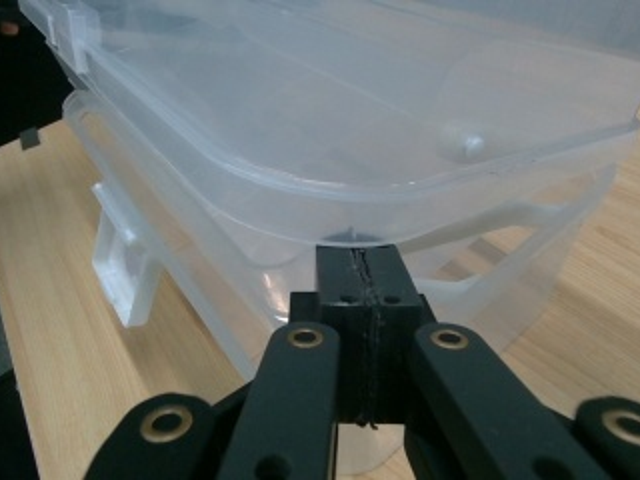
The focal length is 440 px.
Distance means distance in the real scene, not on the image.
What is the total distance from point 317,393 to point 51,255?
0.373 m

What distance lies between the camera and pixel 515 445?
51 mm

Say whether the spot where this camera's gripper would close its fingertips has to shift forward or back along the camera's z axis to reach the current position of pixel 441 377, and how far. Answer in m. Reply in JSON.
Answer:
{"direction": "back", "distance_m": 0.049}

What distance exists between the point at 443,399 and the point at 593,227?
28.7cm

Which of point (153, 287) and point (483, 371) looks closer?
point (483, 371)

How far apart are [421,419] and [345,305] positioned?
0.023 meters

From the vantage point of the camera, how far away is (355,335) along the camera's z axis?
8.1cm

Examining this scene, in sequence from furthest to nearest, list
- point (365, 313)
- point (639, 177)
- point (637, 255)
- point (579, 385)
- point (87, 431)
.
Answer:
point (639, 177) → point (637, 255) → point (87, 431) → point (579, 385) → point (365, 313)

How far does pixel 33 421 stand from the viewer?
0.257m

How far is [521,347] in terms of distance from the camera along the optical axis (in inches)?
9.59

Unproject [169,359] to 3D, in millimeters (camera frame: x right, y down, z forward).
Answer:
(-95, 75, 273)

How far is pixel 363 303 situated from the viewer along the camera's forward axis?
0.081m

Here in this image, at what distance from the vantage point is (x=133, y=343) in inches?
11.21

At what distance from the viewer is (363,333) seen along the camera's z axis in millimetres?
81

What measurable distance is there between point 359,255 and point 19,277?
35.2 cm

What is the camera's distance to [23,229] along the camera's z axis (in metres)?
0.390

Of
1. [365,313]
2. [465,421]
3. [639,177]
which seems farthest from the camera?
[639,177]

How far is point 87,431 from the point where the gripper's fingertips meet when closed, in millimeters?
222

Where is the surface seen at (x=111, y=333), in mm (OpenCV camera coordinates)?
(-142, 63, 294)

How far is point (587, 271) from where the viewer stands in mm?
271

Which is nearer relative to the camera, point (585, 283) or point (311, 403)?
point (311, 403)

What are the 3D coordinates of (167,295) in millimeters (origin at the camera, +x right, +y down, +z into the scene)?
(-109, 39, 309)

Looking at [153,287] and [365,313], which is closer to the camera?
[365,313]

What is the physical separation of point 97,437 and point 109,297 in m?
0.080

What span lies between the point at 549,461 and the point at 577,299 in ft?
0.802

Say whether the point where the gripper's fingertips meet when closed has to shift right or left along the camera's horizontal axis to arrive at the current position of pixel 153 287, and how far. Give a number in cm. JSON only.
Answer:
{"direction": "left", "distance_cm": 9.6}

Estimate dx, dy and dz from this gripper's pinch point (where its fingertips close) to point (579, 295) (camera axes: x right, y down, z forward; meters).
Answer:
(0.147, 0.026, 0.148)
